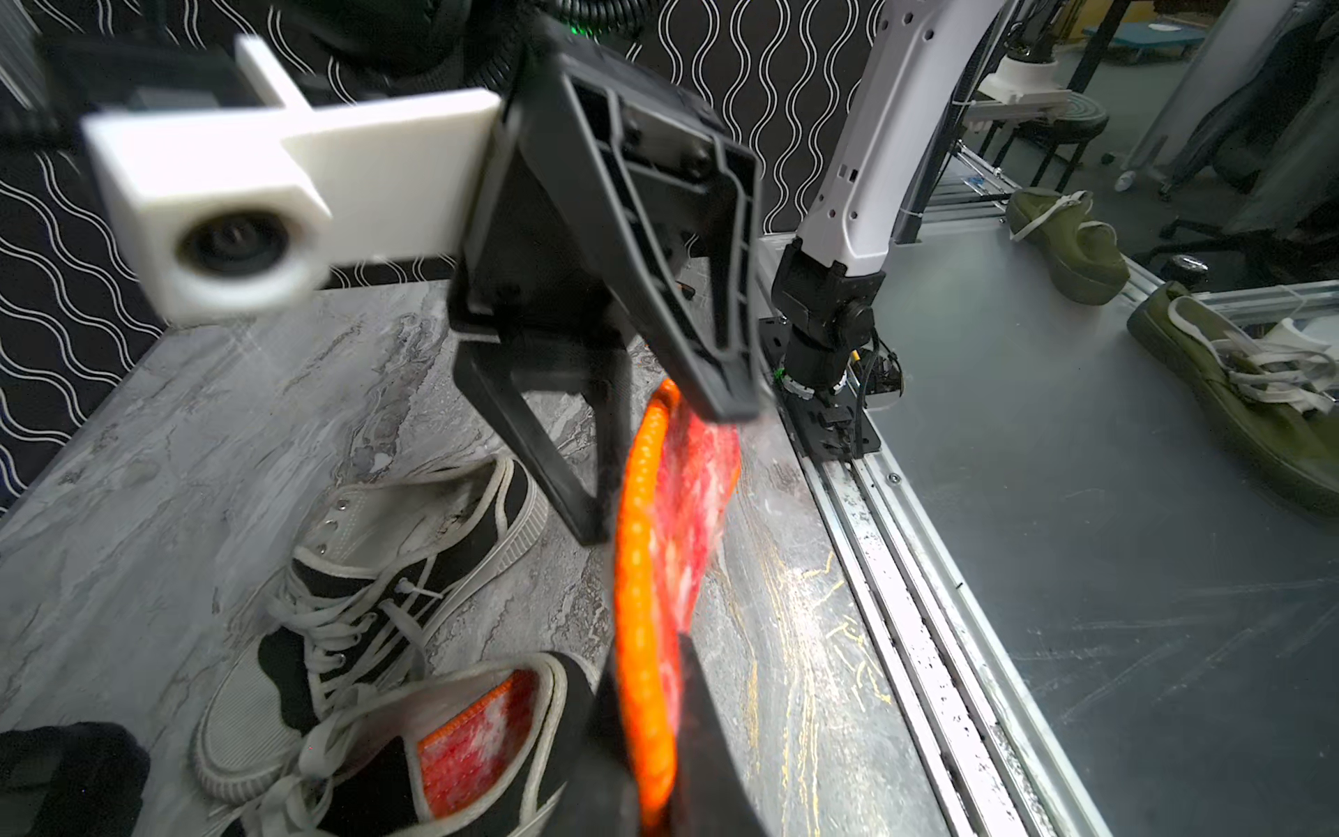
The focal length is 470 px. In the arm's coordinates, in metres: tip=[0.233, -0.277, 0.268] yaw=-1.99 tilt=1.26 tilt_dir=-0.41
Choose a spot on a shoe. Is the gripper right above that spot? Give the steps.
Shoe: at (462, 538)
Where the gripper would land: (659, 660)
Offset right in the image ≈ -0.134 m
Offset up in the image ≈ 0.127 m
Image right, in the arm's axes = (cos(yaw), sin(yaw)) = (cos(-1.99), sin(-1.99)) = (-0.407, -0.913)
Image up, in the arm's axes = (-sin(yaw), cos(yaw)) = (0.913, -0.407)
Move = offset right × image right + offset up × image up = -0.134 × (-0.407, -0.913) + 0.127 × (0.913, -0.407) = (0.170, 0.071) m
New position = tip + move = (0.233, -0.277) + (0.170, 0.071) = (0.403, -0.206) m
Distance to move = √(0.170² + 0.071²) = 0.184 m
Lined up (within 0.02 m)? 0.184 ≥ 0.02, so no
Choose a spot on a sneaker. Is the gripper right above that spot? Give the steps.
Sneaker: at (443, 757)
Where the gripper would land: (659, 660)
Offset right in the image ≈ -0.130 m
Offset up in the image ≈ 0.023 m, ignoring height (the point only appears below the landing spot because of the viewpoint)
Image right, in the arm's axes = (cos(yaw), sin(yaw)) = (cos(-1.99), sin(-1.99)) = (-0.407, -0.913)
Image up, in the arm's axes = (-sin(yaw), cos(yaw)) = (0.913, -0.407)
Move = offset right × image right + offset up × image up = -0.130 × (-0.407, -0.913) + 0.023 × (0.913, -0.407) = (0.074, 0.109) m
New position = tip + move = (0.233, -0.277) + (0.074, 0.109) = (0.307, -0.168) m
Distance to move = √(0.074² + 0.109²) = 0.132 m
Lined up (within 0.02 m)? 0.132 ≥ 0.02, so no
